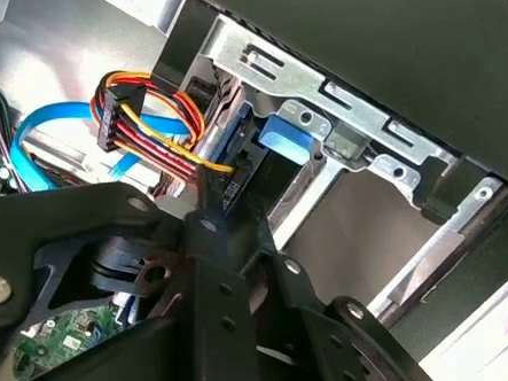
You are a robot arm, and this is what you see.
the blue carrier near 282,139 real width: 0.010 m.
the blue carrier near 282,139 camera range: 0.140 m.
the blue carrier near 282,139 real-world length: 0.016 m.
